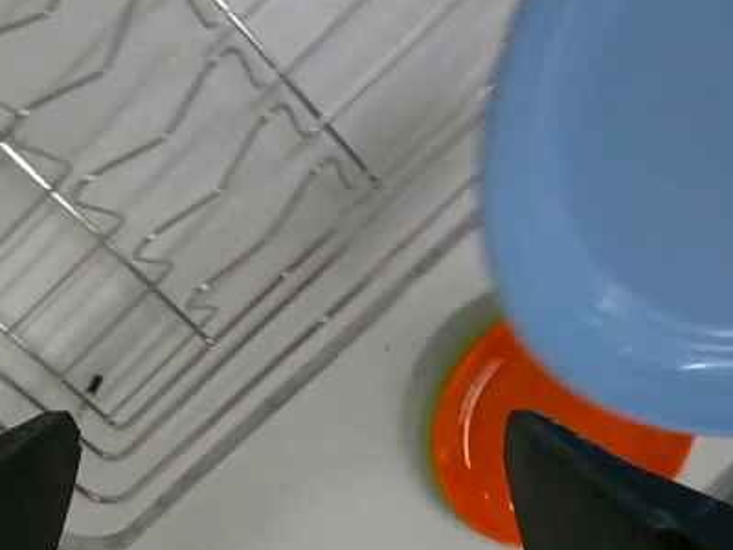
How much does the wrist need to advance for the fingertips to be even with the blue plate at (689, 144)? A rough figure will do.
0.06 m along the approach axis.
